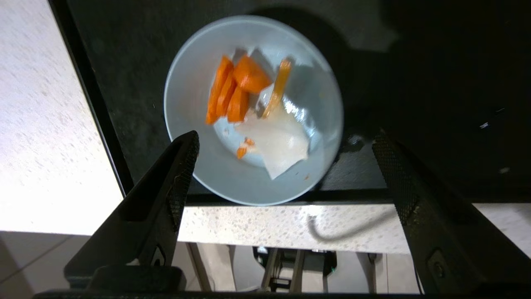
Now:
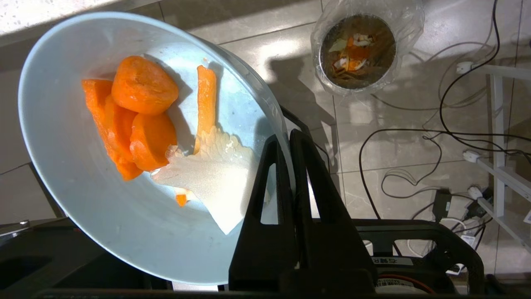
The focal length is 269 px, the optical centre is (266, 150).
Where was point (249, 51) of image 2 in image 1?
hidden
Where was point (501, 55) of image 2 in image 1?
out of view
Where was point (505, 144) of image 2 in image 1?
out of view
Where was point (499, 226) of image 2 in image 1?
out of view
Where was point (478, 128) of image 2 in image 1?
out of view
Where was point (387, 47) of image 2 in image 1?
hidden
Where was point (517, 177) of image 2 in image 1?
out of view
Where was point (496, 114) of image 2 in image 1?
out of view
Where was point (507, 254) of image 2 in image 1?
out of view
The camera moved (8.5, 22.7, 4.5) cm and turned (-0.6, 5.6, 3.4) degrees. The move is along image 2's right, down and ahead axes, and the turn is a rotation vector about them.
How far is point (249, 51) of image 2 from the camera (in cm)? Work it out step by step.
Same point in image 1: hidden, so can't triangulate
Depth by eye ≈ 104.3 cm
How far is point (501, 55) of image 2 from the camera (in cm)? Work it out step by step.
Same point in image 1: out of view, so can't triangulate
Depth by eye ≈ 89.4 cm
